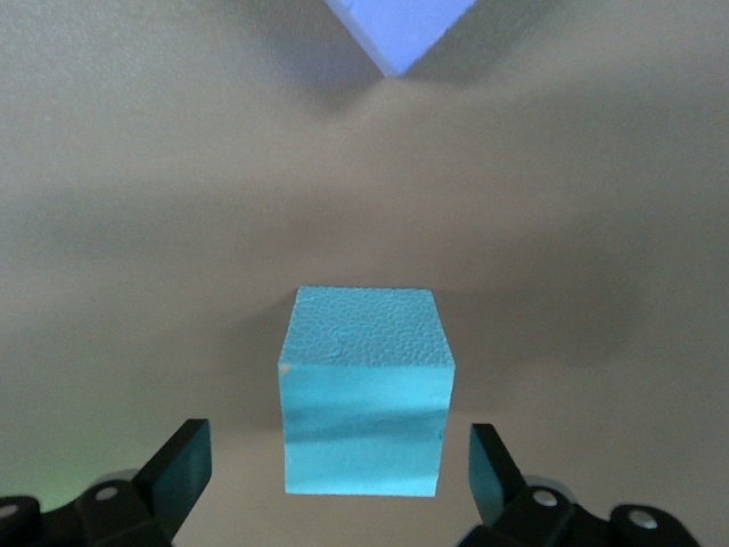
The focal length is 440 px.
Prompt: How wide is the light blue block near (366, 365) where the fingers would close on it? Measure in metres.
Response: 0.055 meters or so.

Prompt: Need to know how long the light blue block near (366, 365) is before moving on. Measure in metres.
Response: Probably 0.080 meters.

